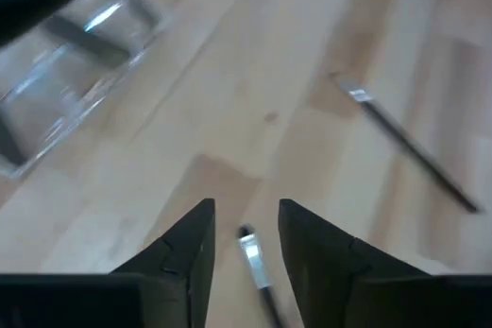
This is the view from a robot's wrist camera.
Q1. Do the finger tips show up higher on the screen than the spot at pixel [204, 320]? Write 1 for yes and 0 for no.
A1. 1

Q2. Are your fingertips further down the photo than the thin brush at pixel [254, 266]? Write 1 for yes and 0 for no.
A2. 0

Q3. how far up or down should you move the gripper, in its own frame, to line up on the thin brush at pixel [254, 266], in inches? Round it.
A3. 3 inches down

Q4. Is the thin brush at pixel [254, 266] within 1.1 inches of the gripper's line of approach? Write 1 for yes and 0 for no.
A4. 0

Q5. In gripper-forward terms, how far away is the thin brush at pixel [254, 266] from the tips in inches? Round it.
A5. around 2 inches

